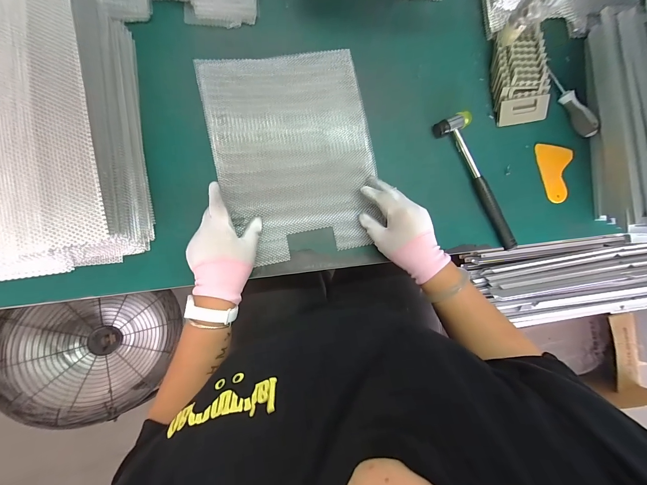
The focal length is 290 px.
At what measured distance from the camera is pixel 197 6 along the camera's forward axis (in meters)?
0.43

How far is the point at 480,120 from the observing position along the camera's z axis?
515mm

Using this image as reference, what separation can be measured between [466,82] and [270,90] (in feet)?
1.14

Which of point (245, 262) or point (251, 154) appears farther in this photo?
point (251, 154)

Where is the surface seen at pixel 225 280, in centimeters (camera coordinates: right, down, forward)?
(-13.2, 5.1, 38.7)

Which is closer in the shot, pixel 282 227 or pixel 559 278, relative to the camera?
pixel 282 227

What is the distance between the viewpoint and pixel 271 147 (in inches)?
18.08

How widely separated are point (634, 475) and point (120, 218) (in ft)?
1.73

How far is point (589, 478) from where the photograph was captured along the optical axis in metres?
0.18

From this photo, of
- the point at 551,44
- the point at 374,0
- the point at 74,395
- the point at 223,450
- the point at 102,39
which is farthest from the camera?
the point at 74,395

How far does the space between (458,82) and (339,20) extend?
0.775ft

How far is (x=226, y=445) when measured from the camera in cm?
21.7

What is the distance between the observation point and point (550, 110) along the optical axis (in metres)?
0.50

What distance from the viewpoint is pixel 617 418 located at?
21.6 cm

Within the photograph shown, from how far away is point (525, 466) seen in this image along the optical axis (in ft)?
0.61

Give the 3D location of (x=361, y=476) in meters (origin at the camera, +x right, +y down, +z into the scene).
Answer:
(0.028, 0.171, 0.210)

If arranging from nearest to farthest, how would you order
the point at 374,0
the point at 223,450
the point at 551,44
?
the point at 223,450, the point at 374,0, the point at 551,44

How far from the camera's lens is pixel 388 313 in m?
0.35

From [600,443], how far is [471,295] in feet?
0.72

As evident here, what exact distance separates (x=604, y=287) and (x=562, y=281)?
8.6cm

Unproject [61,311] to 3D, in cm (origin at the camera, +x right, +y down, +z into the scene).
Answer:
(-69.7, 18.5, 76.3)

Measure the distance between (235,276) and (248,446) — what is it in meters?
0.22
